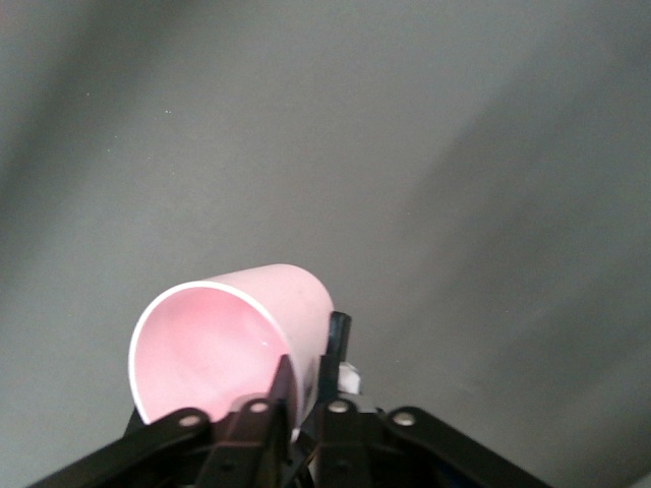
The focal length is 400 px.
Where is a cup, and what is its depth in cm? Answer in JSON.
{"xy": [225, 347], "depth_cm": 20.8}
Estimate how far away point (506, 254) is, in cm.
55.0
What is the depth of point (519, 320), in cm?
57.6
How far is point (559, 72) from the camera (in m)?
0.485
